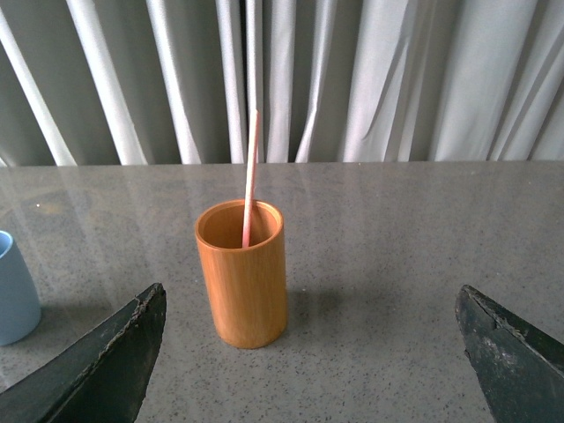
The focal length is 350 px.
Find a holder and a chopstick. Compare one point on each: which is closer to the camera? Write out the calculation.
Holder: pixel (242, 282), depth ≈ 30.4 cm
Chopstick: pixel (251, 176), depth ≈ 34.0 cm
Compare the depths: 30.4 < 34.0
Closer: holder
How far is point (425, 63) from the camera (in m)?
0.60
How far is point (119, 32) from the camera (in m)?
0.59
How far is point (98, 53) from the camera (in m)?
0.59
